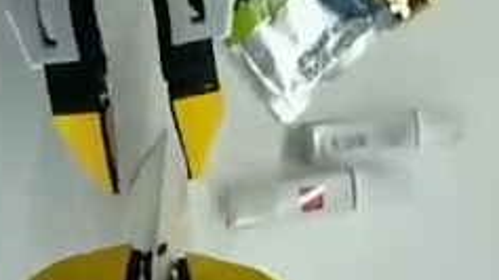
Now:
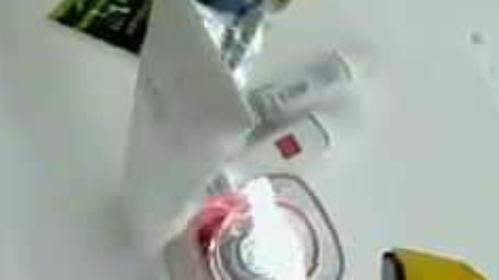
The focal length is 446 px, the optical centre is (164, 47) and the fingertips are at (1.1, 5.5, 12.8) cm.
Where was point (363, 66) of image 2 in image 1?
[437, 133]
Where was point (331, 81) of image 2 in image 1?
[394, 143]
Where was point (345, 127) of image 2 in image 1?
[385, 193]
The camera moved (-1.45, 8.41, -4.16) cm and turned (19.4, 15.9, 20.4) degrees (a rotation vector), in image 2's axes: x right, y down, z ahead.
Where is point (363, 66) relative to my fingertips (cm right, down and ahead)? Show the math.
Same point in image 1: (437, 133)
Lens distortion: noticeable, but triangulation still works here
Corrected for the turn = (437, 133) rotated by (-19.4, -15.9, -20.4) degrees = (343, 200)
Shift in y = 200 - 66 = 134 px
Pixels from centre = 200 - 47 = 153 px
Depth = (focal length * move down - pixels from centre * move ahead) / shift = (446 * 8.41 - 153 * (-4.16)) / 134 = (3750.86 - (-636.48)) / 134 = 4387.34 / 134 = 32.7 cm
Right of the camera ≈ 15.7 cm
Down from the camera ≈ 1.5 cm
From the fingertips = (right, down, depth) - fingertips = (15.7, 1.5, 32.7) - (1.1, 5.5, 12.8) = (14.6, -4.0, 19.9) cm
Between the fingers? no
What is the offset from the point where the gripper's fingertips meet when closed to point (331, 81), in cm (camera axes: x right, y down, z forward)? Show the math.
Same point in image 1: (394, 143)
Lens distortion: noticeable, but triangulation still works here
Corrected for the turn = (394, 143) rotated by (-19.4, -15.9, -20.4) degrees = (315, 227)
Shift in y = 227 - 81 = 146 px
Pixels from centre = 227 - 47 = 180 px
Depth = (focal length * move down - pixels from centre * move ahead) / shift = (446 * 8.41 - 180 * (-4.16)) / 146 = (3750.86 - (-748.8)) / 146 = 4499.66 / 146 = 30.8 cm
Right of the camera ≈ 12.1 cm
Down from the camera ≈ 2.5 cm
From the fingertips = (right, down, depth) - fingertips = (12.1, 2.5, 30.8) - (1.1, 5.5, 12.8) = (11.0, -3.0, 18.0) cm
Between the fingers? no
